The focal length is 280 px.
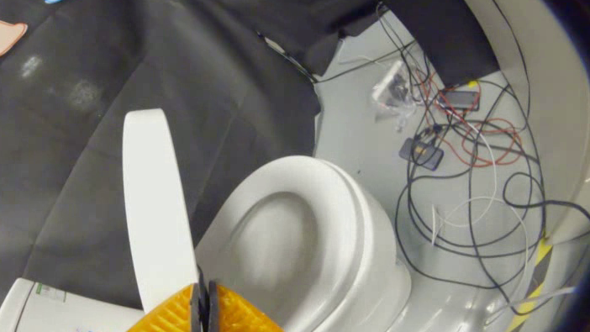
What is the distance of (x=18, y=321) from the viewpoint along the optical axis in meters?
0.173

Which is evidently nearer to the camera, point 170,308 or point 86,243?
point 170,308

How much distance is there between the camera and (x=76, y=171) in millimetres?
495

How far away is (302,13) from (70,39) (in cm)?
94.3

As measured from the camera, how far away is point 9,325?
151 mm

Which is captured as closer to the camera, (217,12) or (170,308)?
(170,308)

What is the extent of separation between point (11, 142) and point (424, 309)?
3.335 ft

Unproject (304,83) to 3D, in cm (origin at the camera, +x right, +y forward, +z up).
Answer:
(5.6, 110.3, 38.7)

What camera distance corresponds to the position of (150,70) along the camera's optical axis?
686mm

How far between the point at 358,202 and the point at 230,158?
0.578 metres

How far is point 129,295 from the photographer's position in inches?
20.39

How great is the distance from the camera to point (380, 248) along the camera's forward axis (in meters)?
0.263

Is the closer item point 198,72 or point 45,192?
point 45,192

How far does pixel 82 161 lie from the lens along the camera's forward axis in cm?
51.1

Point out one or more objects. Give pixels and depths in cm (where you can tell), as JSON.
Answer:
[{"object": "black cloth wall", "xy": [136, 36], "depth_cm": 66.4}, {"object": "toilet lid", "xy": [157, 204]}]

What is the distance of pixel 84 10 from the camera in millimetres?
524

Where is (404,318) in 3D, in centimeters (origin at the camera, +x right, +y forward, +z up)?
(26.7, 47.4, -35.2)

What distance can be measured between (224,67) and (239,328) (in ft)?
2.909
